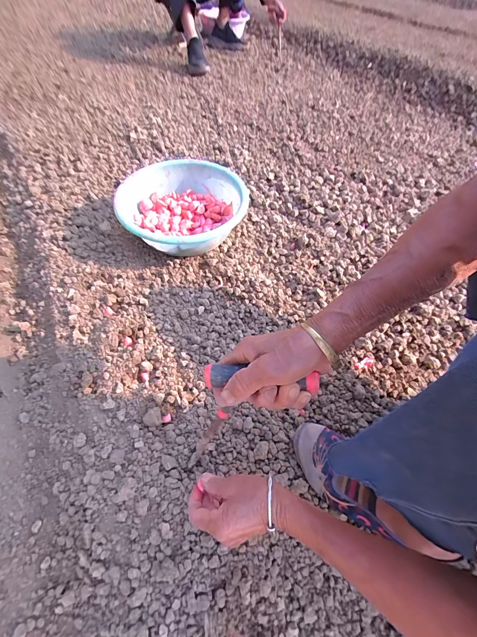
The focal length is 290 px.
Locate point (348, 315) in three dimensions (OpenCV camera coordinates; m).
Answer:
(0.104, -0.003, 0.269)

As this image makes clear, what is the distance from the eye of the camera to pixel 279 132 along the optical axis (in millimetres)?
1204

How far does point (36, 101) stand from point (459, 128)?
199.6cm

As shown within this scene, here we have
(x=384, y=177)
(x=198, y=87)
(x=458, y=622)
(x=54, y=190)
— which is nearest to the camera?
(x=458, y=622)

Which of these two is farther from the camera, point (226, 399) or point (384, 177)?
point (384, 177)

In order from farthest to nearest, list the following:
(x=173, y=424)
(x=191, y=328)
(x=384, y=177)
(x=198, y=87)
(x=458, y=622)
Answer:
(x=198, y=87)
(x=384, y=177)
(x=191, y=328)
(x=173, y=424)
(x=458, y=622)

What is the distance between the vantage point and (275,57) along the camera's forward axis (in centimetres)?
200.7

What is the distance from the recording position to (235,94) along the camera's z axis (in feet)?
4.96

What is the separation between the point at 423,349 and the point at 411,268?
42.1 centimetres

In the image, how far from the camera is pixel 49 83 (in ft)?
4.94

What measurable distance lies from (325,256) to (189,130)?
0.90m

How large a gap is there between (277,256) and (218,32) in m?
2.39

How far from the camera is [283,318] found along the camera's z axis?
62.7cm

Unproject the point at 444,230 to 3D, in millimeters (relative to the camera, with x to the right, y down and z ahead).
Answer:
(189, -80, 261)

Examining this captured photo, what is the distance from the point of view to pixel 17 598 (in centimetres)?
38.9

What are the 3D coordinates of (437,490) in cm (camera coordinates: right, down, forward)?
(12.5, 10.8, 18.0)

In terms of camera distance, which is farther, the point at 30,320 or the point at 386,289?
the point at 30,320

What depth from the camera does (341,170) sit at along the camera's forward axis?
3.376 ft

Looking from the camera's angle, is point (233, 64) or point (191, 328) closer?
point (191, 328)

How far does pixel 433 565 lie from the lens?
24.4 centimetres

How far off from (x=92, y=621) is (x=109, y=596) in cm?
3.5

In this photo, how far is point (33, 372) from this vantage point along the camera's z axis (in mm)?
566

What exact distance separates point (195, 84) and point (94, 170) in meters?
1.08
